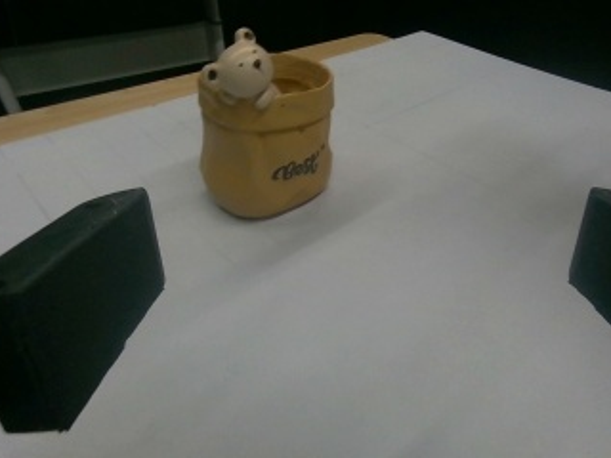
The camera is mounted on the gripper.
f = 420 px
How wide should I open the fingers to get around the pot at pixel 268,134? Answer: 7 centimetres
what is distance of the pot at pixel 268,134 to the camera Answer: 22 centimetres
